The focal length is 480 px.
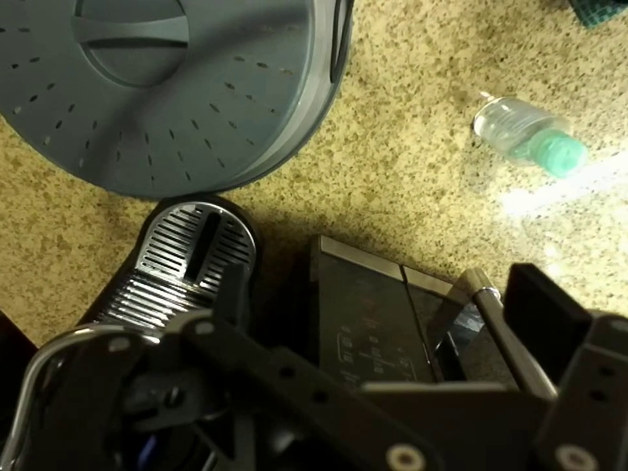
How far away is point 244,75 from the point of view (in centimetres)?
28.5

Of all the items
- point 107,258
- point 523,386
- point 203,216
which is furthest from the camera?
point 107,258

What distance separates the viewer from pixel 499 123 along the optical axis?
1.093 ft

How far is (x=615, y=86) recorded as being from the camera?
1.211 ft

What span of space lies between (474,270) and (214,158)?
21.6 centimetres

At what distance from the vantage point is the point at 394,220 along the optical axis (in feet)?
1.363

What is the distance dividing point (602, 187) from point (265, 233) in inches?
11.02

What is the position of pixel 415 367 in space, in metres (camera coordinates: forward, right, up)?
(0.289, 0.060, -0.079)

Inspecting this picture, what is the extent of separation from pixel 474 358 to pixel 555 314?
0.795ft

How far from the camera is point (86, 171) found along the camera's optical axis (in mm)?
311

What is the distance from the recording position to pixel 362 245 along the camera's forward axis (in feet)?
1.399

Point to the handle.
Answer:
(513, 344)

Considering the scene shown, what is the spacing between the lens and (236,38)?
0.276 m

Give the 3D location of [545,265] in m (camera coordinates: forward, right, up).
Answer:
(0.434, 0.203, -0.026)

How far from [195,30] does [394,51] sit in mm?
154

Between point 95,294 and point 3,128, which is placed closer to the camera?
point 3,128

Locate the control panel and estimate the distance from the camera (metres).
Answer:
[366, 320], 0.312 metres

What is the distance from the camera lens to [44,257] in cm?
43.3

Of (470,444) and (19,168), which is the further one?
(19,168)
